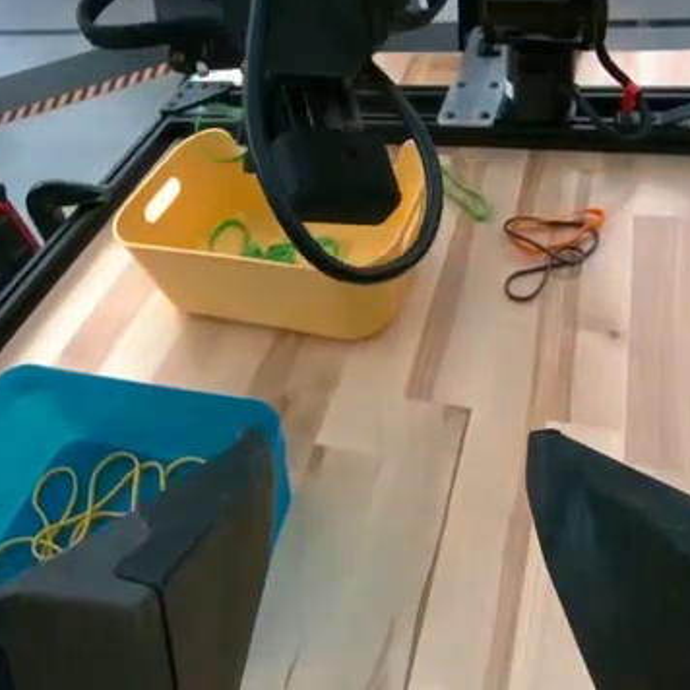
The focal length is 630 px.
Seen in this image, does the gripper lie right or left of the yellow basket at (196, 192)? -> right
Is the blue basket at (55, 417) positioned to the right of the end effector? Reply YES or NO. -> NO
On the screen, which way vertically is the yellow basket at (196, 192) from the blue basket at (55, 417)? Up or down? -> up
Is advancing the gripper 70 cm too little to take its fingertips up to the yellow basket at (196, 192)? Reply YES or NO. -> NO
